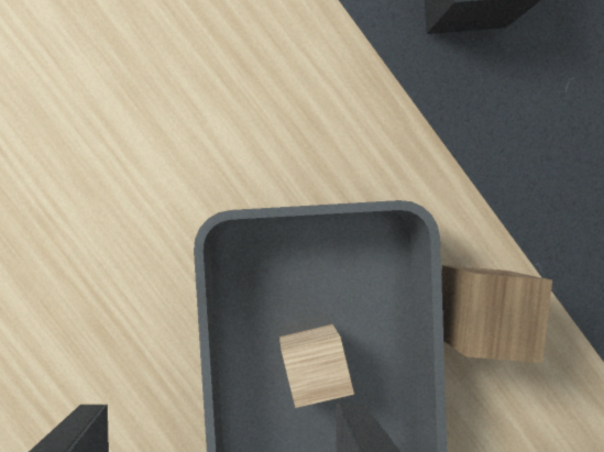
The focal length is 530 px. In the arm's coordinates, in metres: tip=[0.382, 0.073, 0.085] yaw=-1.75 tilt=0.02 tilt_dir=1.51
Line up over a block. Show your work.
Block: at (495, 312)
Spot straight below the gripper: (241, 340)
Error right in the picture ≈ 0.116 m
Error up in the picture ≈ 0.022 m
Picture right, in the arm's axes = (cos(yaw), sin(yaw)) = (cos(-1.75), sin(-1.75)) = (-0.178, -0.984)
Picture up, in the arm's axes = (-sin(yaw), cos(yaw)) = (0.984, -0.178)
Move = error right × picture right + error up × picture up = 0.116 × (-0.178, -0.984) + 0.022 × (0.984, -0.178) = (0.001, -0.118) m
Goal = tip + move = (0.382, 0.073) + (0.001, -0.118) = (0.383, -0.045) m
Length of the move = √(0.001² + (-0.118)²) = 0.118 m
Lined up before moving (within 0.02 m)? 0.118 ≥ 0.02, so no
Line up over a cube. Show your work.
Cube: at (316, 365)
Spot straight below the gripper: (241, 340)
Error right in the picture ≈ 0.038 m
Error up in the picture ≈ -0.005 m
Picture right, in the arm's axes = (cos(yaw), sin(yaw)) = (cos(-1.75), sin(-1.75)) = (-0.178, -0.984)
Picture up, in the arm's axes = (-sin(yaw), cos(yaw)) = (0.984, -0.178)
Move = error right × picture right + error up × picture up = 0.038 × (-0.178, -0.984) + (-0.005) × (0.984, -0.178) = (-0.012, -0.037) m
Goal = tip + move = (0.382, 0.073) + (-0.012, -0.037) = (0.370, 0.036) m
Length of the move = √((-0.012)² + (-0.037)²) = 0.039 m
Lined up before moving (within 0.02 m)? 0.039 ≥ 0.02, so no
